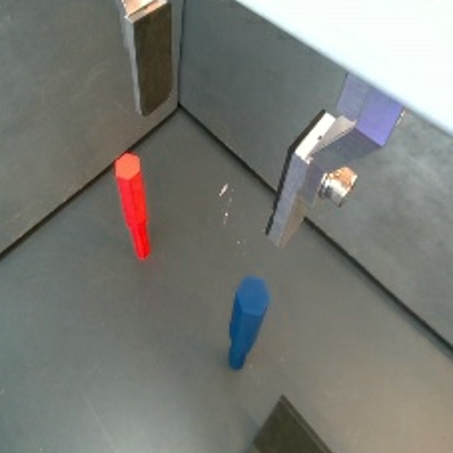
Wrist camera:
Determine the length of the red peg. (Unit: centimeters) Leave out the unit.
10.0
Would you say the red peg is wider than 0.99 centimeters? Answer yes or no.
yes
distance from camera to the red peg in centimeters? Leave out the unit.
27.4
